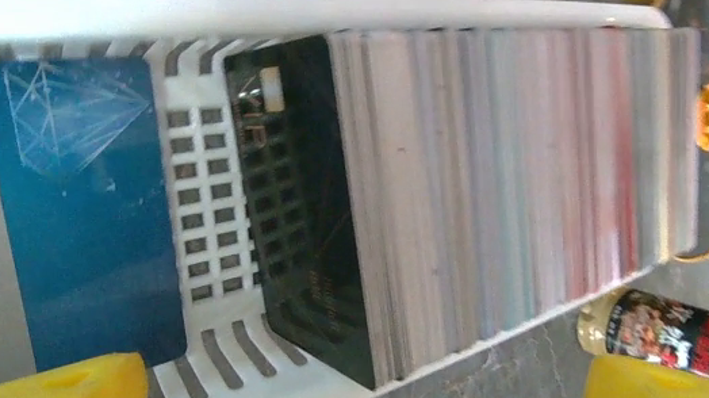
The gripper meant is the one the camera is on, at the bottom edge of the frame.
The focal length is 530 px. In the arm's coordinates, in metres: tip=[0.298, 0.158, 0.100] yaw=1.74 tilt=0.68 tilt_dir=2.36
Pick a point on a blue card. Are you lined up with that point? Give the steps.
Blue card: at (79, 213)
Where the gripper would land if lowered vertically: (223, 280)
Error right in the picture ≈ -0.038 m
Error up in the picture ≈ 0.025 m
Picture right, in the arm's axes = (cos(yaw), sin(yaw)) = (cos(1.74), sin(1.74)) = (-0.168, 0.986)
Picture up, in the arm's axes = (-sin(yaw), cos(yaw)) = (-0.986, -0.168)
Move = error right × picture right + error up × picture up = -0.038 × (-0.168, 0.986) + 0.025 × (-0.986, -0.168) = (-0.018, -0.042) m
New position = tip + move = (0.298, 0.158) + (-0.018, -0.042) = (0.280, 0.116) m
Distance to move = √((-0.018)² + (-0.042)²) = 0.046 m
Lined up (within 0.02 m)? 0.046 ≥ 0.02, so no
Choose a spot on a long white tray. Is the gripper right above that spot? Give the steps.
Long white tray: at (336, 0)
Where the gripper would land if lowered vertically: (223, 280)
Error right in the picture ≈ 0.016 m
Error up in the picture ≈ 0.076 m
Picture right, in the arm's axes = (cos(yaw), sin(yaw)) = (cos(1.74), sin(1.74)) = (-0.168, 0.986)
Picture up, in the arm's axes = (-sin(yaw), cos(yaw)) = (-0.986, -0.168)
Move = error right × picture right + error up × picture up = 0.016 × (-0.168, 0.986) + 0.076 × (-0.986, -0.168) = (-0.078, 0.003) m
New position = tip + move = (0.298, 0.158) + (-0.078, 0.003) = (0.220, 0.161) m
Distance to move = √((-0.078)² + 0.003²) = 0.078 m
Lined up (within 0.02 m)? 0.078 ≥ 0.02, so no
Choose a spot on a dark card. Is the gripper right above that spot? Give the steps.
Dark card: at (309, 228)
Where the gripper would land if lowered vertically: (223, 280)
Error right in the picture ≈ 0.012 m
Error up in the picture ≈ 0.020 m
Picture right, in the arm's axes = (cos(yaw), sin(yaw)) = (cos(1.74), sin(1.74)) = (-0.168, 0.986)
Picture up, in the arm's axes = (-sin(yaw), cos(yaw)) = (-0.986, -0.168)
Move = error right × picture right + error up × picture up = 0.012 × (-0.168, 0.986) + 0.020 × (-0.986, -0.168) = (-0.022, 0.008) m
New position = tip + move = (0.298, 0.158) + (-0.022, 0.008) = (0.276, 0.166) m
Distance to move = √((-0.022)² + 0.008²) = 0.023 m
Lined up (within 0.02 m)? 0.023 ≥ 0.02, so no
